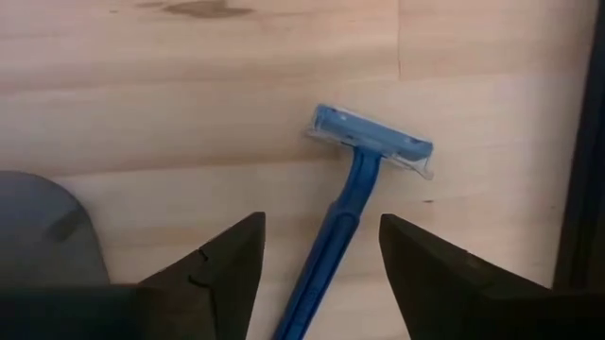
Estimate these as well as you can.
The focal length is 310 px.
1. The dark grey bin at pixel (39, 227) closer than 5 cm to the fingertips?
No
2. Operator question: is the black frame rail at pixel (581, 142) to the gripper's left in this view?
No
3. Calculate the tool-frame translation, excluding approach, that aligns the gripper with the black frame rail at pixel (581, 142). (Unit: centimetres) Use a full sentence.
To line the gripper up with the black frame rail at pixel (581, 142) in its own frame, it should move 9.5 cm right and 2.6 cm up.
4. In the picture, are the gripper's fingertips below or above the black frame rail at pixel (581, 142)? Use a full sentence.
In the picture, the gripper's fingertips are below the black frame rail at pixel (581, 142).
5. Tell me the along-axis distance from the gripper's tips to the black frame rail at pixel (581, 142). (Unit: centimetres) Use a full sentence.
Measured along the approach axis, the fingertips are short of the black frame rail at pixel (581, 142) by 1.4 cm.
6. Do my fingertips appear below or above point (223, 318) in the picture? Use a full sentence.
The fingertips appear above point (223, 318) in the picture.
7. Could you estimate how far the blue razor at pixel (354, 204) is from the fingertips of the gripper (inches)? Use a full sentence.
From the end effector fingertips to the blue razor at pixel (354, 204) it is 0.5 in.
